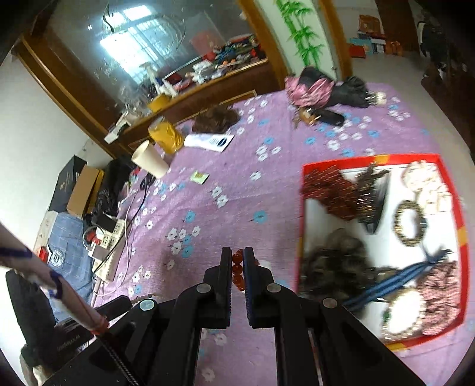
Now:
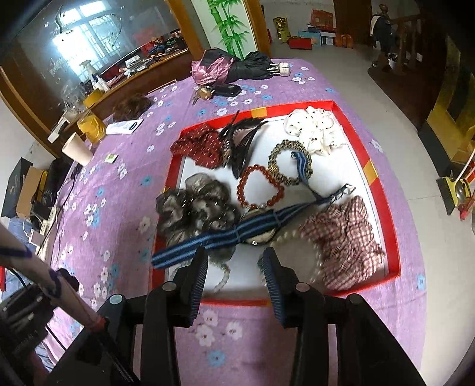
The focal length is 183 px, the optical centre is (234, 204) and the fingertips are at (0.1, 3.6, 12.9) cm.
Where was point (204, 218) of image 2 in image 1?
[351, 280]
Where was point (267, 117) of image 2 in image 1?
[386, 165]
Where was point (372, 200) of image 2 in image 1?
[459, 261]
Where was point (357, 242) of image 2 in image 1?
[448, 300]
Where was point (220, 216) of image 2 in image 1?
[363, 277]
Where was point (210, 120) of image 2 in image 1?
[335, 160]
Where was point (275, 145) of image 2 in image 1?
[399, 204]
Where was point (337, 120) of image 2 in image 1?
[439, 175]
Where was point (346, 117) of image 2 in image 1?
[447, 174]
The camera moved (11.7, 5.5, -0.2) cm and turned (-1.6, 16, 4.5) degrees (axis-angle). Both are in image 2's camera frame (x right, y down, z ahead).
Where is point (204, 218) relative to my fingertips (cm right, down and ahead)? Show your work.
Match in image 1: (351, 280)
Lens distortion: too large to triangulate
Depth by eye ≈ 18.6 cm
Right of the camera = (x − centre x) × depth ÷ focal length = (204 − 234) × 18.6 ÷ 183 = -3.0 cm
Down from the camera = (y − centre y) × depth ÷ focal length = (218 − 204) × 18.6 ÷ 183 = 1.4 cm
From the fingertips = (right, down, depth) − fingertips = (-3.0, 1.4, 18.6) − (0.1, 3.6, 12.9) = (-3.1, -2.2, 5.7) cm
Is that point where the fingertips would close? no
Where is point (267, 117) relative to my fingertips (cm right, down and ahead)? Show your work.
Match in image 1: (386, 165)
Lens distortion: too large to triangulate
Depth by eye ≈ 27.0 cm
Right of the camera ≈ 5.3 cm
Down from the camera ≈ -14.2 cm
From the fingertips = (right, down, depth) − fingertips = (5.3, -14.2, 27.0) − (0.1, 3.6, 12.9) = (5.2, -17.8, 14.1) cm
Is that point where the fingertips would close? no
